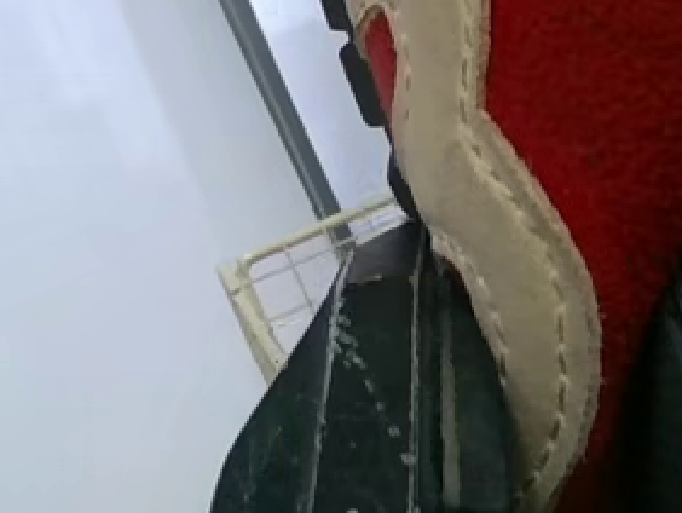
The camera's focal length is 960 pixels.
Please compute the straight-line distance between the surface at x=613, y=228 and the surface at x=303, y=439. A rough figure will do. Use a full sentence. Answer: A string stretched from the surface at x=613, y=228 to the surface at x=303, y=439 would measure 25 mm.
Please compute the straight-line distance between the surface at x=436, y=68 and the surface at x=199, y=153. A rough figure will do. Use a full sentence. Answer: A string stretched from the surface at x=436, y=68 to the surface at x=199, y=153 would measure 760 mm.
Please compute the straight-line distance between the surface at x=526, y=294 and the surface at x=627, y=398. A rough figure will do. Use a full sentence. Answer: A string stretched from the surface at x=526, y=294 to the surface at x=627, y=398 would measure 11 mm.
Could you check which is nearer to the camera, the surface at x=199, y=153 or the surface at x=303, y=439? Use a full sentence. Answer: Of the surface at x=303, y=439 and the surface at x=199, y=153, the one nearer the lens is the surface at x=303, y=439.
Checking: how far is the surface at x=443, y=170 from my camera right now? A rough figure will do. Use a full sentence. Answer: The scene depth at the surface at x=443, y=170 is 72 mm.
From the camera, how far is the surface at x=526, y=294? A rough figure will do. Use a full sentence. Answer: The distance from the camera to the surface at x=526, y=294 is 66 mm.
